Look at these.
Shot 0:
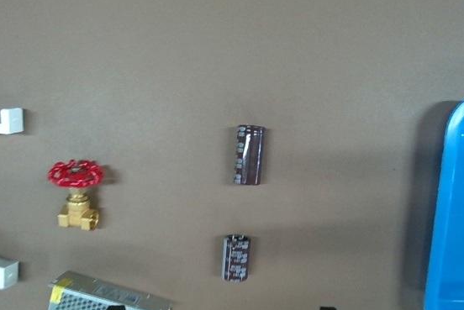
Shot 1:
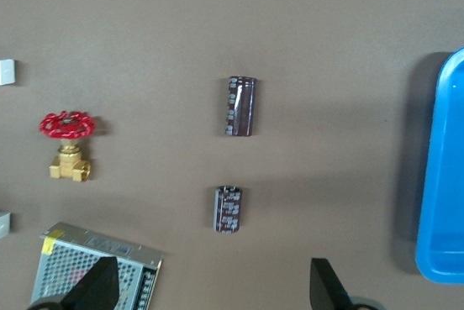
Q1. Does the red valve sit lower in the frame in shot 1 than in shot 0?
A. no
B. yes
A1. A

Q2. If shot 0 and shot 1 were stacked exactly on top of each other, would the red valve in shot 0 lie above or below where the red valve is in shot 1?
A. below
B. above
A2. A

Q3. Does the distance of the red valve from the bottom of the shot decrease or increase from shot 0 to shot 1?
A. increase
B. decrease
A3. A

